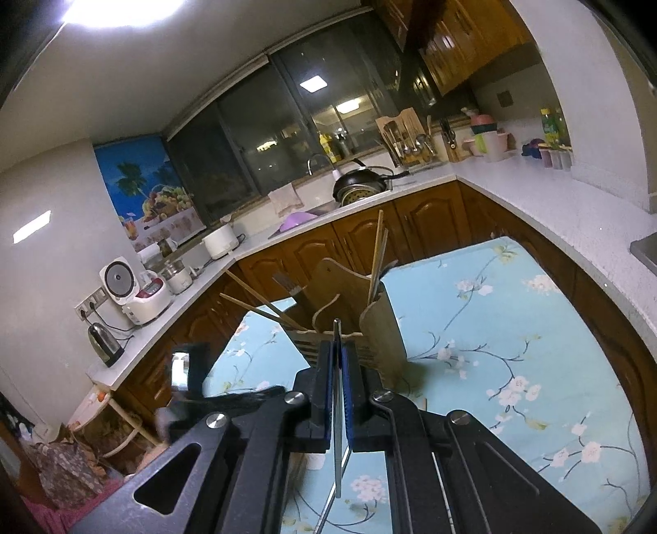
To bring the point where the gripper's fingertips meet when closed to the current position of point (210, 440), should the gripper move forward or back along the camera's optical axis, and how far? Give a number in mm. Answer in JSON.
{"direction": "back", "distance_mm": 77}

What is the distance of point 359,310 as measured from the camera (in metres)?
0.34

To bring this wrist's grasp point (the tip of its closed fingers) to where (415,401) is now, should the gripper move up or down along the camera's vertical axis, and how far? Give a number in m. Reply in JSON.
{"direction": "down", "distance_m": 0.114}

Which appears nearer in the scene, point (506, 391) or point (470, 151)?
point (506, 391)

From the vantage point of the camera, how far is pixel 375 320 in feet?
0.90

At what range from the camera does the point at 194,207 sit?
7.029 ft

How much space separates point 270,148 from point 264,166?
0.17 m

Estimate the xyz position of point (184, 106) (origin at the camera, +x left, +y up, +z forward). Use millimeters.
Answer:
(1360, 1608, 1598)

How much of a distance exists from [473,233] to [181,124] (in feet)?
8.55

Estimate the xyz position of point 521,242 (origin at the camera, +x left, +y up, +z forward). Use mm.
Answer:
(-499, 102, 523)

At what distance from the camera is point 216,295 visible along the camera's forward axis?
53.74 inches

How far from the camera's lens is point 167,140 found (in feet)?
6.05

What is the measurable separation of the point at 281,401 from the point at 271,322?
0.57m

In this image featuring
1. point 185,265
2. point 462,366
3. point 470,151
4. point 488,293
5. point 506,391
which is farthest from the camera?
point 185,265

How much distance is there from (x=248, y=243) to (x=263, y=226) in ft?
1.23

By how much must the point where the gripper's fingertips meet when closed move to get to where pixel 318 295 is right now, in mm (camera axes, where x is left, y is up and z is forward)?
(20, 16, 232)

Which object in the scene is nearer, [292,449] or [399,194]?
[292,449]

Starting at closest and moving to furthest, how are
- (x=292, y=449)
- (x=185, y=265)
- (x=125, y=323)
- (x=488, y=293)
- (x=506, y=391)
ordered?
(x=292, y=449) < (x=506, y=391) < (x=488, y=293) < (x=125, y=323) < (x=185, y=265)

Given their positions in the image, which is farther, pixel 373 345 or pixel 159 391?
pixel 159 391

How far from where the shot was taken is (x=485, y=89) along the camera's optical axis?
1.02 metres

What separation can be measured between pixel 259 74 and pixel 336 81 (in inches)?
27.46

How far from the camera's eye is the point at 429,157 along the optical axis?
132.0 centimetres

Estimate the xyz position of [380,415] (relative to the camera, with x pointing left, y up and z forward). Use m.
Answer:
(-0.015, -0.043, 0.071)

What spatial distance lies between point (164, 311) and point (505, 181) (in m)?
1.66

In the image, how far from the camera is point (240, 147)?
6.500ft

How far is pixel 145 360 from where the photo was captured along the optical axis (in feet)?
2.65

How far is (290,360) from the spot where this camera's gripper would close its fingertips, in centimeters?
35.9
